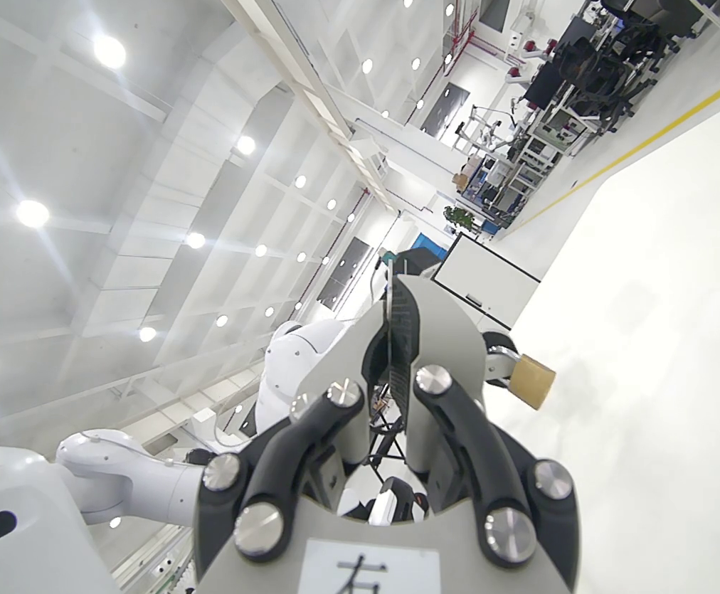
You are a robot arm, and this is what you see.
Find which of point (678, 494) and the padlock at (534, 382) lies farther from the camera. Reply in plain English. It would be the padlock at (534, 382).
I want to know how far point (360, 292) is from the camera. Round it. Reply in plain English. The depth is 7.2 m.
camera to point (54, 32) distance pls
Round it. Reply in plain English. 2.2 m from the camera.
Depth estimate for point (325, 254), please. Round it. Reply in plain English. Its depth is about 7.4 m.
